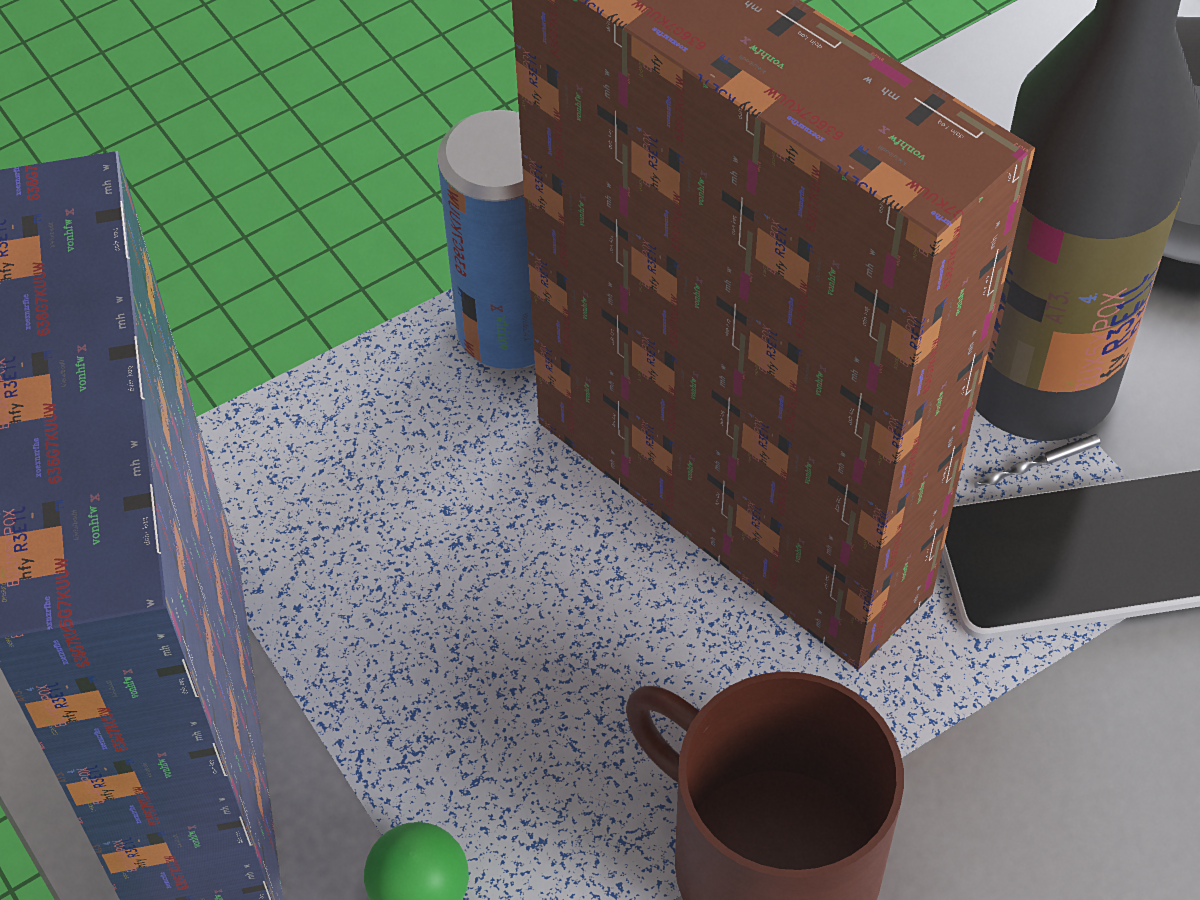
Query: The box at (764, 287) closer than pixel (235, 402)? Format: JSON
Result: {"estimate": true}
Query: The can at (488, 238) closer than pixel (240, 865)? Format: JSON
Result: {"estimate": false}
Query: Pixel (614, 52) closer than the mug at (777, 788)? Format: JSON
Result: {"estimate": true}
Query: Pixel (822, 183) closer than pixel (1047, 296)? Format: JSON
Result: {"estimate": true}
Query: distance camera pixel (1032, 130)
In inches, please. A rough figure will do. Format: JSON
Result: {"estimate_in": 35}
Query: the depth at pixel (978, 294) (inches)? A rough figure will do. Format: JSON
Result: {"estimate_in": 30}
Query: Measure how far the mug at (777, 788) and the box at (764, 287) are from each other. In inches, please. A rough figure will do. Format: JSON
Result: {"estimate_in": 9}
